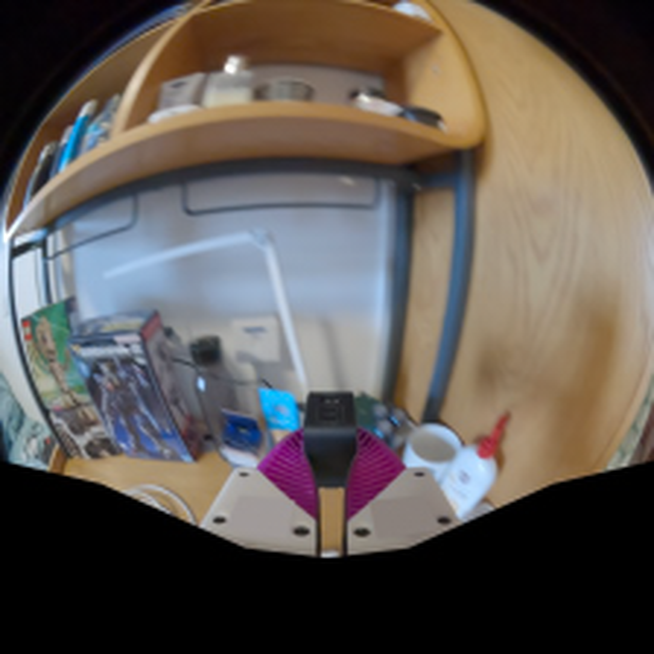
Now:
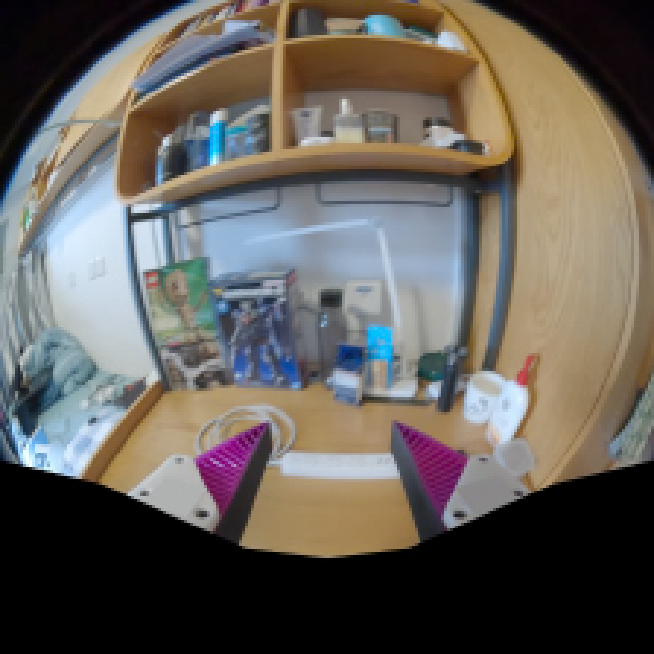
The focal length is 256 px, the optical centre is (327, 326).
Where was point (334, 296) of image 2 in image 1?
[209, 350]
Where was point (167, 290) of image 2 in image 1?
[39, 344]
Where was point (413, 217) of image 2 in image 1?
[321, 226]
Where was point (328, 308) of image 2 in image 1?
[203, 366]
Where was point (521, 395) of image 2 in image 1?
[484, 467]
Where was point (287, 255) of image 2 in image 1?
[158, 287]
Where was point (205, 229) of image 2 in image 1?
[75, 257]
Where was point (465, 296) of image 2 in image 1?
[392, 325]
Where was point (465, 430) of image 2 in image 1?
hidden
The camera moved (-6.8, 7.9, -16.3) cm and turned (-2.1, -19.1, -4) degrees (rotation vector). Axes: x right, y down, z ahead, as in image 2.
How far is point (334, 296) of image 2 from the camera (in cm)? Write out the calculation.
Same point in image 1: (209, 350)
Lens distortion: too large to triangulate
Depth ≈ 56.4 cm
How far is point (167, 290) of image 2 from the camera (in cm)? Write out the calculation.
Same point in image 1: (39, 344)
Lens distortion: too large to triangulate
Depth ≈ 56.3 cm
